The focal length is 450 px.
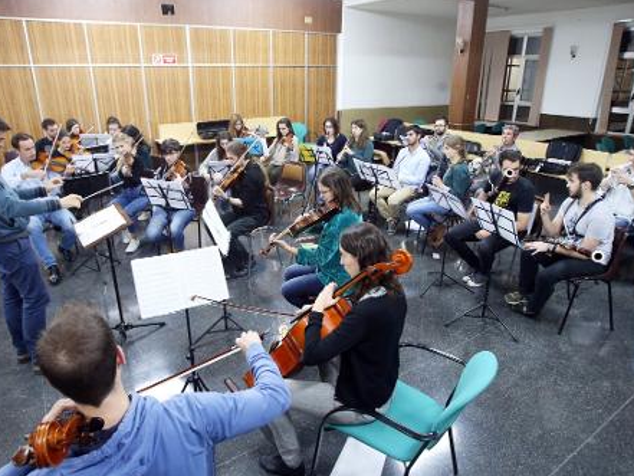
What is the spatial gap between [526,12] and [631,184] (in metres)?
8.02

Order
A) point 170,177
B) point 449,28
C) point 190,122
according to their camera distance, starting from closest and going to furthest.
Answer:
point 170,177, point 190,122, point 449,28

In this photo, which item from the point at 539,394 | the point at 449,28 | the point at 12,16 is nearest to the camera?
the point at 539,394

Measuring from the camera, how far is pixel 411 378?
3019 mm

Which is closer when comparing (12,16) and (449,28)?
(12,16)

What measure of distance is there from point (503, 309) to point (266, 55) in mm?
7445

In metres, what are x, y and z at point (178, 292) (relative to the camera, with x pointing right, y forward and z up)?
(-0.77, 2.51, -0.31)

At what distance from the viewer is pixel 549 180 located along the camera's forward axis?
7.79m

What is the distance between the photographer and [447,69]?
12.7 metres

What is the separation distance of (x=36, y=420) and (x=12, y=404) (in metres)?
0.29

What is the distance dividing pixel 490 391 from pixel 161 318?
2594mm

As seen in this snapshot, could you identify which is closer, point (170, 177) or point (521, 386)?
point (521, 386)

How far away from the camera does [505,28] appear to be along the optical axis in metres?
11.6

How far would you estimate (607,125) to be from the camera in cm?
986

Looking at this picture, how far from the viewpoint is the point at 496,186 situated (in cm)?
415

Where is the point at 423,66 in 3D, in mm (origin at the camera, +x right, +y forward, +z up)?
(2785, 11946, 4473)

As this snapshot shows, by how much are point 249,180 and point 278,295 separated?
3.74 ft

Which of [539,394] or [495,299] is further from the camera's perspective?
[495,299]

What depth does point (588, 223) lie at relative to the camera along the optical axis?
347cm

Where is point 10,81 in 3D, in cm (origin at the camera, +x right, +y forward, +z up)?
(-481, 715, 246)

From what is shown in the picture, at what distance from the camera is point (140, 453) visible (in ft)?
3.19

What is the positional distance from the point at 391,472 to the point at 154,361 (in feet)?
5.95

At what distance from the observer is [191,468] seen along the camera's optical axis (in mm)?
1082
